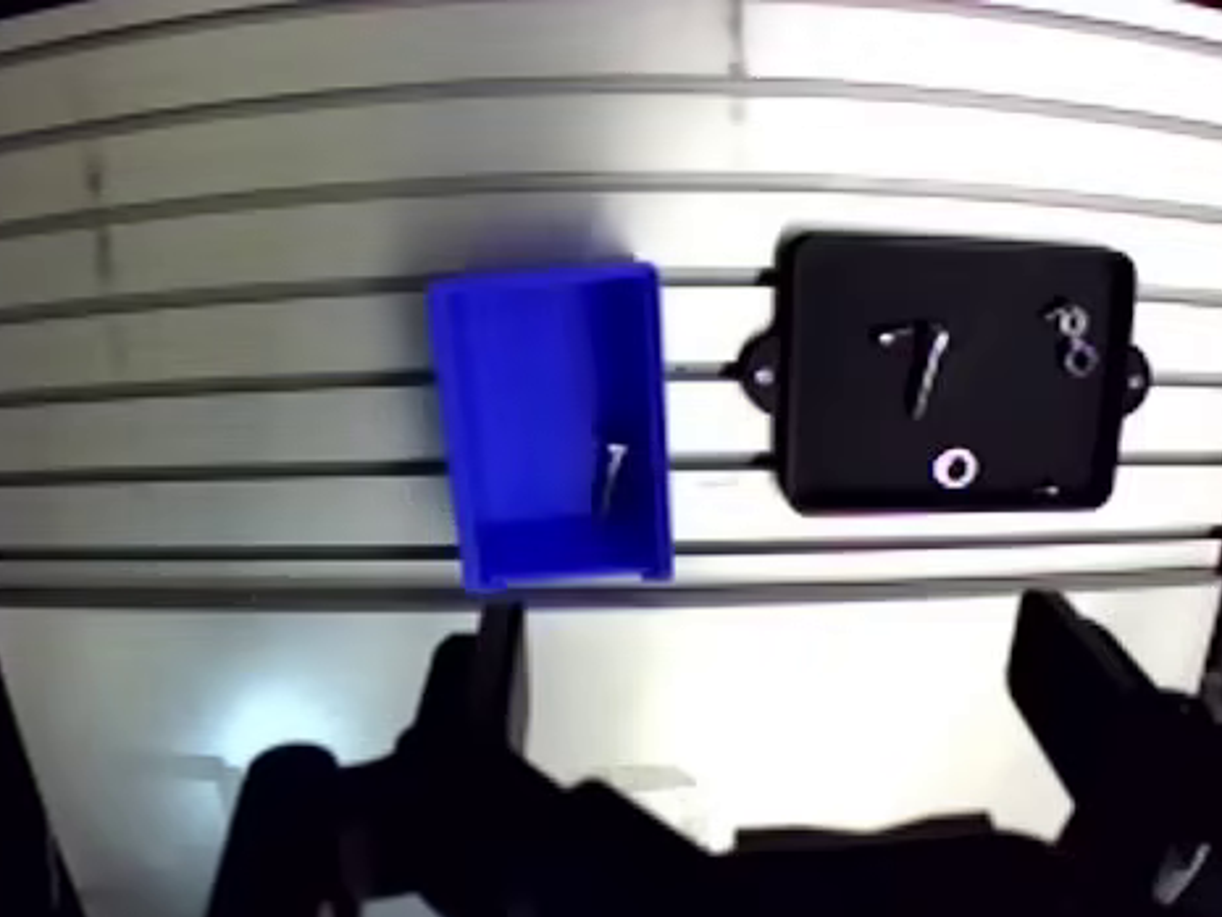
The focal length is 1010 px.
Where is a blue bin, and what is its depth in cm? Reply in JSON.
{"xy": [537, 369], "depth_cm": 52.2}
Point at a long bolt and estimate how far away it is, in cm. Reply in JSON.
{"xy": [926, 369], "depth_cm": 51.4}
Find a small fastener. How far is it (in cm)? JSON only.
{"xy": [608, 474], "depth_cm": 53.3}
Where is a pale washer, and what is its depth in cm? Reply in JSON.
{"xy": [952, 469], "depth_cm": 54.0}
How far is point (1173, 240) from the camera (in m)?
0.497
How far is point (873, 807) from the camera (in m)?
0.611
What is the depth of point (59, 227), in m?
0.493
